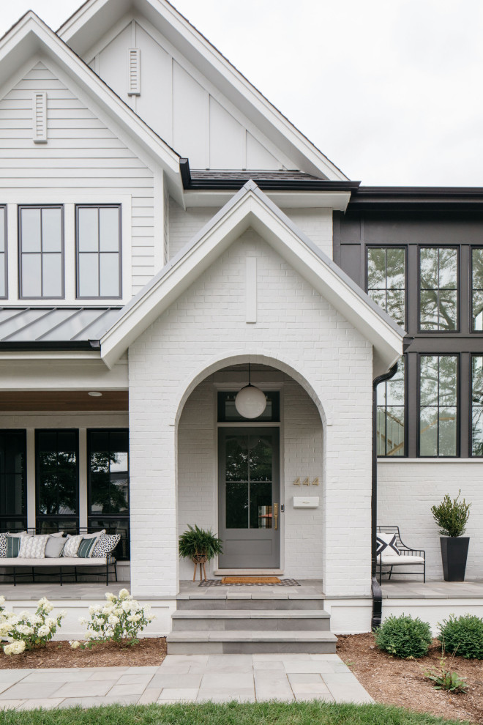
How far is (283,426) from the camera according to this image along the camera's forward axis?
812 centimetres

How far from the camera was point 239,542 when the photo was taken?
8086mm

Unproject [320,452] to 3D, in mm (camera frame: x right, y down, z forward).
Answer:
(1228, 1398, 8031)

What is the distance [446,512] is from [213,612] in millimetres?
4103

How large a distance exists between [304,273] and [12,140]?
5.09 metres

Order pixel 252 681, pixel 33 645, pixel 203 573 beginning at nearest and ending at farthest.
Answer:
pixel 252 681, pixel 33 645, pixel 203 573

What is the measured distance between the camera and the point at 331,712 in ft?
14.0

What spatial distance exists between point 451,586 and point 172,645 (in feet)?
13.4

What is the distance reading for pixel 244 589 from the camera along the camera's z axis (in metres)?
6.78

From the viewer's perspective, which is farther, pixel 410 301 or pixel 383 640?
pixel 410 301

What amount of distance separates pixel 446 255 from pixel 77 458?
7111 mm

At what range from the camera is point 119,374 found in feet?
21.2

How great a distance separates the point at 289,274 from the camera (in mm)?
6461

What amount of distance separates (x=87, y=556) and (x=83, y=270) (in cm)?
423

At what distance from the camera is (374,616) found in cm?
617

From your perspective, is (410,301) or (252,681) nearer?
(252,681)

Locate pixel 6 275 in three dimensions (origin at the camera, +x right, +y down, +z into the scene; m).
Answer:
(-3.59, -1.32, 7.91)

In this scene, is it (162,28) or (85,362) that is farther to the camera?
(162,28)

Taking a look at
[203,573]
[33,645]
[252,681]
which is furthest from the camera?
[203,573]

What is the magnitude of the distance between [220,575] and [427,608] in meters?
2.97

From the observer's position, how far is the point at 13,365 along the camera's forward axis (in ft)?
21.0

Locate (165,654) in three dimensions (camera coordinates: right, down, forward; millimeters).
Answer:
(-833, 3206, 5707)

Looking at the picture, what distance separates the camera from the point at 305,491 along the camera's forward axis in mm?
8000
